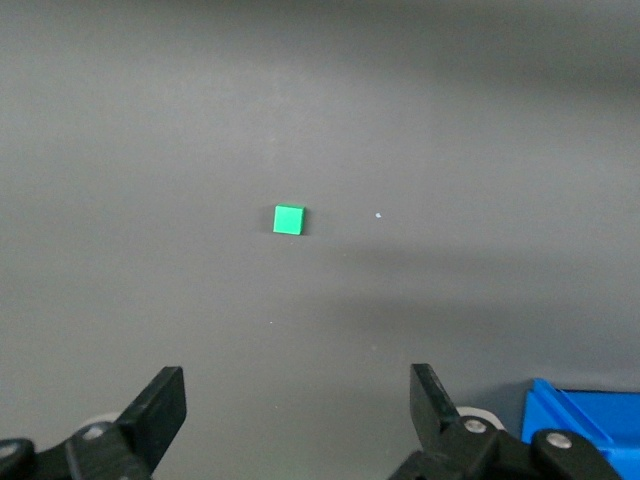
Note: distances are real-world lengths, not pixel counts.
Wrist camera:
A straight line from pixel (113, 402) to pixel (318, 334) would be 35.8 centimetres long.
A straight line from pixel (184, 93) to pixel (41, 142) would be 22.1 centimetres long.
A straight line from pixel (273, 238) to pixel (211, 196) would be 10.6 centimetres long.
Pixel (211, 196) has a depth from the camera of 55.3 centimetres.
